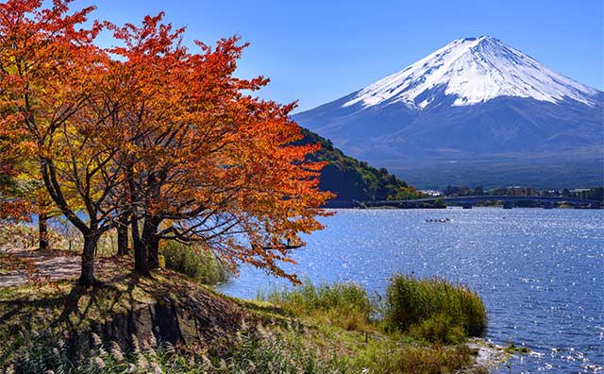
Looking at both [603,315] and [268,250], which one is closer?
[268,250]

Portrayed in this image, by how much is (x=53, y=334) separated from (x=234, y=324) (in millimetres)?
5124

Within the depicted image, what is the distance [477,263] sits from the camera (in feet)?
165

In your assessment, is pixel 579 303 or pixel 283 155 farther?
pixel 579 303

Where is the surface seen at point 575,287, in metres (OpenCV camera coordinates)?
(15.73, 5.79, 36.59)

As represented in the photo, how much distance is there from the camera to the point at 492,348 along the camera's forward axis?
19562 mm

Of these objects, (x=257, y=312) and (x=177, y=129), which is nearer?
(x=177, y=129)

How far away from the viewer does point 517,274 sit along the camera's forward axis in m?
42.5

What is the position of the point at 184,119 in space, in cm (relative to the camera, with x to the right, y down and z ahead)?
(-259, -149, 1400)

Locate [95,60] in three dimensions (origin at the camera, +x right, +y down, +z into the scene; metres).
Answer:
(-4.28, -2.61, 13.19)

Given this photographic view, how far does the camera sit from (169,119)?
552 inches

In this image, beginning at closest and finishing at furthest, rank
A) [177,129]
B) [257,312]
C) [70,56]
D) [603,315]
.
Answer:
[70,56] < [177,129] < [257,312] < [603,315]

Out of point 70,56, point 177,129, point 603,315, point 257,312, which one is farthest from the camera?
point 603,315

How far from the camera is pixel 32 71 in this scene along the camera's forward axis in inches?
500

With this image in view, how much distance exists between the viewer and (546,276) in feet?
136

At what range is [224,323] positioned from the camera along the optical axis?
15617 mm

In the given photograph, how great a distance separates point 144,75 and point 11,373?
6492 millimetres

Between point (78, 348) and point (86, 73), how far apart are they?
5389 millimetres

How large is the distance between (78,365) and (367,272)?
33796 millimetres

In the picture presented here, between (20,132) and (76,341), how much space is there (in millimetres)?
4173

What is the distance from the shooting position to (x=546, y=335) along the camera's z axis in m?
23.3

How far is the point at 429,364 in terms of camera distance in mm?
15766

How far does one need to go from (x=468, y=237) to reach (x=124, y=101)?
7061 centimetres
